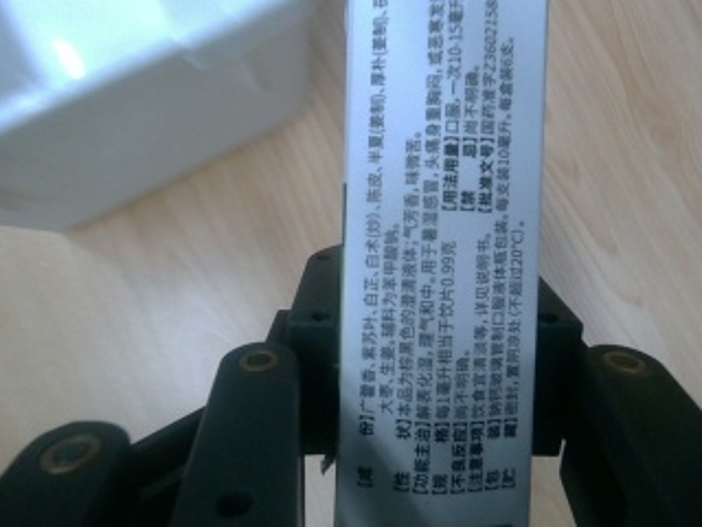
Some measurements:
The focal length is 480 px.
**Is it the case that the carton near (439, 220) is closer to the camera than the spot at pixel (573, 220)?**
yes

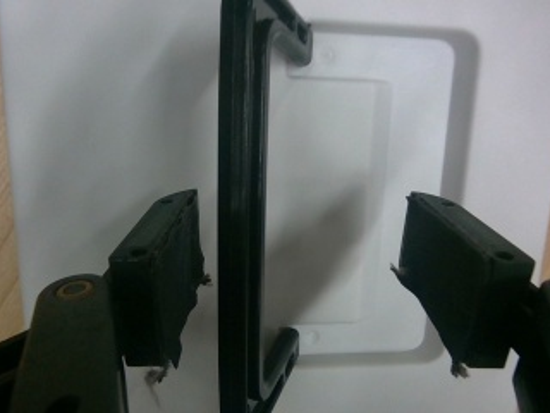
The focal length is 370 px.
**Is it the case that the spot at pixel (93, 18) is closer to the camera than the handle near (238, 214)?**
no

